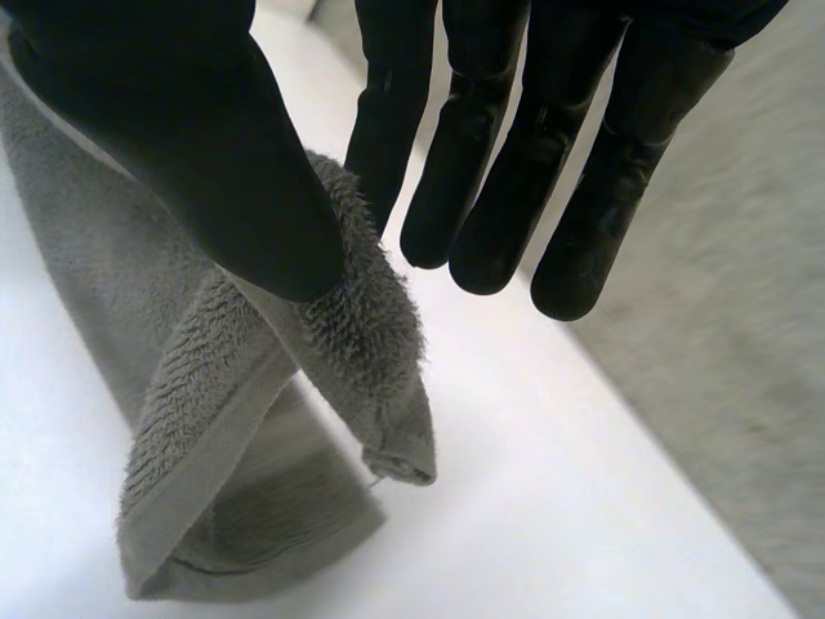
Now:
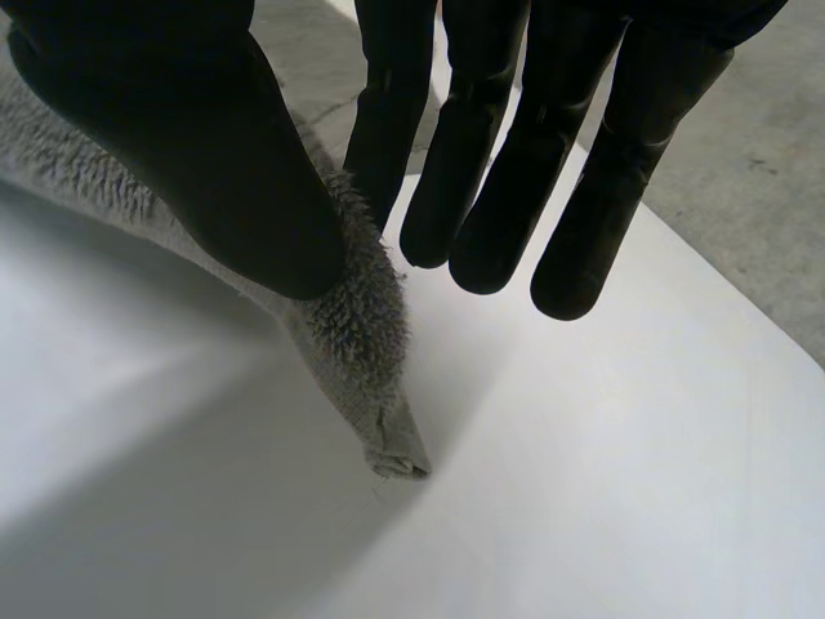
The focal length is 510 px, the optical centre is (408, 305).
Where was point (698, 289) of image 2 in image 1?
[684, 546]
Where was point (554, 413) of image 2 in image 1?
out of view
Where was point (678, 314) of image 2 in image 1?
[650, 584]
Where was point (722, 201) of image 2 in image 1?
[724, 454]
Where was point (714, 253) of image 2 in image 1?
[715, 499]
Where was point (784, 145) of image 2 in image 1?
[782, 419]
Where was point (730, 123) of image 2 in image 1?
[733, 387]
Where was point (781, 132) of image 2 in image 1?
[780, 407]
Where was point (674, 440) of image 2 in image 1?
out of view
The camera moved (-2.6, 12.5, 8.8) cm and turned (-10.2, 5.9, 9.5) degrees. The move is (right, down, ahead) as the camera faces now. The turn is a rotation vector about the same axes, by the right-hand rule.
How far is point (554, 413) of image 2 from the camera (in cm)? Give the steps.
In image 1: out of view, so can't triangulate
Depth by eye ≈ 25.6 cm
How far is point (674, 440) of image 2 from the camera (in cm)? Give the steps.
In image 1: out of view, so can't triangulate
Depth by eye ≈ 29.6 cm
